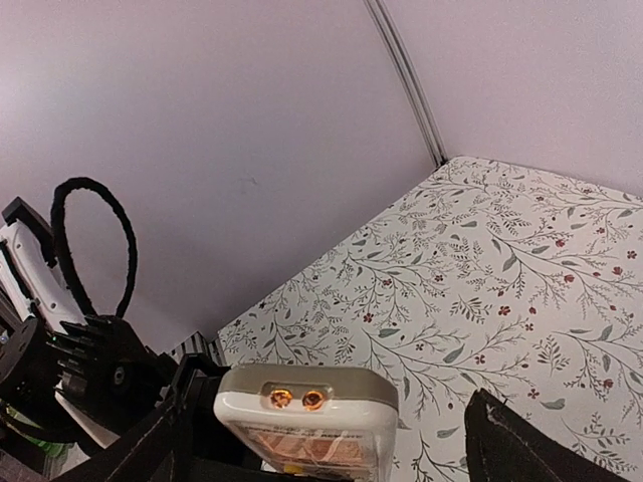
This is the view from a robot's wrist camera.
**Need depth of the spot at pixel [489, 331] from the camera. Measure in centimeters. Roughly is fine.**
About 39cm

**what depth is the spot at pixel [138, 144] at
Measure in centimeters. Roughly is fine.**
About 56cm

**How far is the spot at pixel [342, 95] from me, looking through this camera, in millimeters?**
About 703mm

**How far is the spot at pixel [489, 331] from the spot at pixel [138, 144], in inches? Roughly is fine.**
About 26in

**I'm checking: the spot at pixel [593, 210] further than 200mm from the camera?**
Yes

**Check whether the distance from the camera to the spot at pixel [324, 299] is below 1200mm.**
Yes

